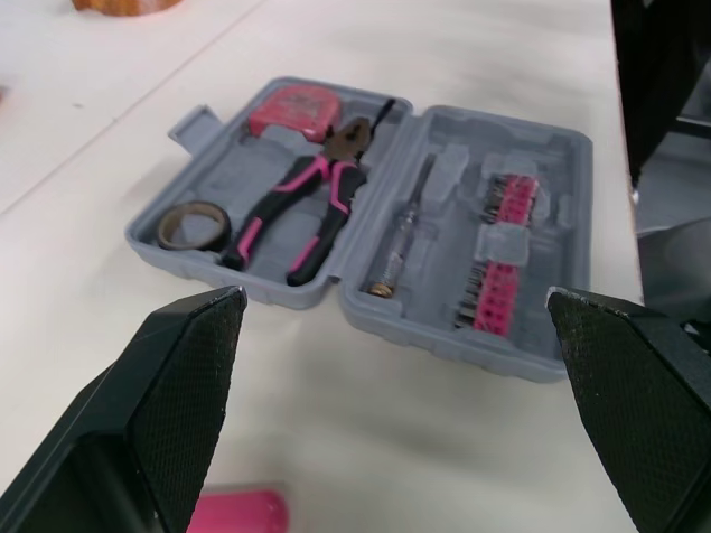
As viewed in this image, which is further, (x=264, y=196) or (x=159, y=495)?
(x=264, y=196)

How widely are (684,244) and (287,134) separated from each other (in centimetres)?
33.5

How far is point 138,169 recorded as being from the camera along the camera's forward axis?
313mm

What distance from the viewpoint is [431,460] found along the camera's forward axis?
0.616 feet

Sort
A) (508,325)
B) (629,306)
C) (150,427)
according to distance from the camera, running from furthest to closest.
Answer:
(508,325)
(629,306)
(150,427)

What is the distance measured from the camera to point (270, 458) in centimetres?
18.8

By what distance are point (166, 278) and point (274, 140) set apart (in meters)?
0.12

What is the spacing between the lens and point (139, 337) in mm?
70

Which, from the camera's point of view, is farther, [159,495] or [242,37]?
[242,37]

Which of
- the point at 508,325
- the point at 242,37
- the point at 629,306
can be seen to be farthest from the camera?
the point at 242,37

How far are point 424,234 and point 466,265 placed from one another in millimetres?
31

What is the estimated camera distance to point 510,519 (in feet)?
0.57

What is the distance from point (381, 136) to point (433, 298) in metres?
0.14

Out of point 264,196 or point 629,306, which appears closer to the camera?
point 629,306

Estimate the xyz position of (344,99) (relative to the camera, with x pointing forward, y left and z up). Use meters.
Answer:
(0.345, 0.009, 0.130)

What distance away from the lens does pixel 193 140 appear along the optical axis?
0.30 m

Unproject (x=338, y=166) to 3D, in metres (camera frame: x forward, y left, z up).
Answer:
(0.290, 0.011, 0.065)

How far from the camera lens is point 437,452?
19.0 centimetres

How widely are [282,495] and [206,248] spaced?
140mm

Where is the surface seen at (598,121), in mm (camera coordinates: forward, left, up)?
(354, -195, 116)

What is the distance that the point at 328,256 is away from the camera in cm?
24.2

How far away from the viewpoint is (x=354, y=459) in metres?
0.19

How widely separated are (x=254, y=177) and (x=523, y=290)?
17.9 cm
